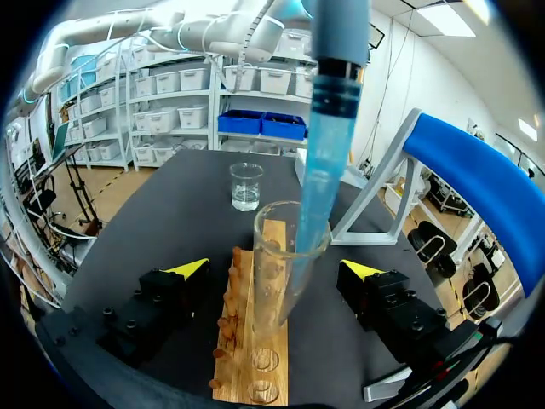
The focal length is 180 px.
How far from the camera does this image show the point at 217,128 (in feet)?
5.364

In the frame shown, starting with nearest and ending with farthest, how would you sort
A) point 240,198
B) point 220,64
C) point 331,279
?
point 331,279 < point 240,198 < point 220,64

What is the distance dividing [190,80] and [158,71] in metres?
0.852

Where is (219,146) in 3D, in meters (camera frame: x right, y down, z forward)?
(-0.610, -0.560, 1.803)

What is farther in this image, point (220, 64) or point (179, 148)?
point (179, 148)

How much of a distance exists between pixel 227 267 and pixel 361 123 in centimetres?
243.8

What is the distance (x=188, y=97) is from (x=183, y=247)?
2.207 meters

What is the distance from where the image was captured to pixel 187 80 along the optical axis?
4.415ft

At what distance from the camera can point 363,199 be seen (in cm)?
26.5

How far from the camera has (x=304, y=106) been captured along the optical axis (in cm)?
197.1

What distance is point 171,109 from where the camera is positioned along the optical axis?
1.533 meters

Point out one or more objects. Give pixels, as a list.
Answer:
- wooden rack (255, 361)
- clear test tube (275, 256)

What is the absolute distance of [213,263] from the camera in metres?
0.255

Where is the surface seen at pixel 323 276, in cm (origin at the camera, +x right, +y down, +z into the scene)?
(7.4, 12.2, 26.0)

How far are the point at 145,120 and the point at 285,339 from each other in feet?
7.485

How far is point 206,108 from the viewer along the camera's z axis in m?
1.648

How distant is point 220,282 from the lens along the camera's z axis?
0.757ft

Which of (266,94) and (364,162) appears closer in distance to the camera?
(266,94)
